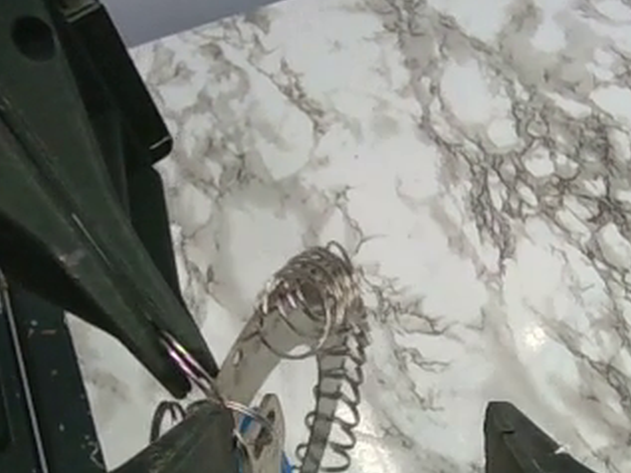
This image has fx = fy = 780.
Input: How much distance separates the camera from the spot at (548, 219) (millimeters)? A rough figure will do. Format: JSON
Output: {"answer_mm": 553}
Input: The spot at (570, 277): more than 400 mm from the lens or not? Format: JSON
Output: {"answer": true}
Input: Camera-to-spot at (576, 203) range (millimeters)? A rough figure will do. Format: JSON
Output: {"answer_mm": 559}
